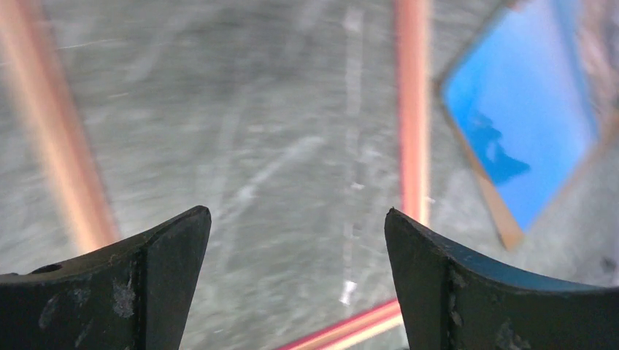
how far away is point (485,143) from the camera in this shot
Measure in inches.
15.8 in
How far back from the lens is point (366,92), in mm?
319 mm
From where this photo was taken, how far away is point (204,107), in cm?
26.2 cm
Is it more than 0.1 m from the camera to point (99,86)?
yes
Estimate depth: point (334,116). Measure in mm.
312 mm
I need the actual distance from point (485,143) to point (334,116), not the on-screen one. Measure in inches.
8.7 in
